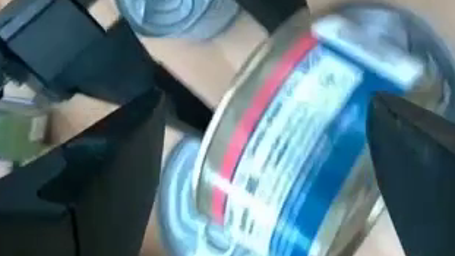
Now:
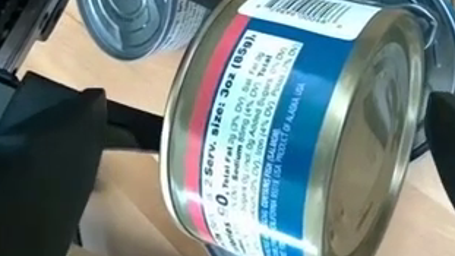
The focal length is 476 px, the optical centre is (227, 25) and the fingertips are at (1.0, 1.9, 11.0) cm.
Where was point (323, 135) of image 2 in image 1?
[356, 168]
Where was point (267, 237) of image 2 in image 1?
[279, 231]
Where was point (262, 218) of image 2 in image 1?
[283, 214]
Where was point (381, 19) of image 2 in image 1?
[426, 75]
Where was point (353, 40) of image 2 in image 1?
[404, 84]
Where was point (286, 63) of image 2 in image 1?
[345, 83]
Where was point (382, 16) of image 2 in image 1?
[427, 73]
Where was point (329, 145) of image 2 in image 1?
[355, 179]
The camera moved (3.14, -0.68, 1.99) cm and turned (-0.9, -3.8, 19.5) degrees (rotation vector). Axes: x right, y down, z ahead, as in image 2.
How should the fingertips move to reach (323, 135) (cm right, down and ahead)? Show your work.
In image 1: (356, 168)
Lens distortion: small
With the camera's turn undone = (356, 168) rotated by (0.9, 3.8, -19.5) degrees = (430, 106)
Disparity in x = 430 - 323 = 107 px
Pixels from centre = 430 - 227 = 203 px
Depth = (focal length * move right - pixels from centre * move ahead) / disparity = (476 * 3.14 - 203 * 1.99) / 107 = (1494.64 - 403.97) / 107 = 1090.67 / 107 = 10.2 cm
Right of the camera = (x - centre x) * depth / focal length = (323 - 227) * 10.2 / 476 = 2.1 cm
Down from the camera = (y - centre y) * depth / focal length = (135 - 25) * 10.2 / 476 = 2.4 cm
Offset = (right, down, depth) - fingertips = (2.1, 2.4, 10.2) - (1.0, 1.9, 11.0) = (1.1, 0.5, -0.8) cm
Is that point where the fingertips would close? yes
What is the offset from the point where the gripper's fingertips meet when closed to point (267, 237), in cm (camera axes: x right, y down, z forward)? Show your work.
In image 1: (279, 231)
Lens distortion: small
With the camera's turn undone = (279, 231) rotated by (0.9, 3.8, -19.5) degrees = (376, 191)
Disparity in x = 376 - 267 = 109 px
Pixels from centre = 376 - 227 = 149 px
Depth = (focal length * move right - pixels from centre * move ahead) / disparity = (476 * 3.14 - 149 * 1.99) / 109 = (1494.64 - 296.51) / 109 = 1198.13 / 109 = 11.0 cm
Right of the camera = (x - centre x) * depth / focal length = (267 - 227) * 11.0 / 476 = 0.9 cm
Down from the camera = (y - centre y) * depth / focal length = (237 - 25) * 11.0 / 476 = 4.9 cm
Offset = (right, down, depth) - fingertips = (0.9, 4.9, 11.0) - (1.0, 1.9, 11.0) = (-0.1, 3.0, 0.0) cm
Is that point where the fingertips would close? no
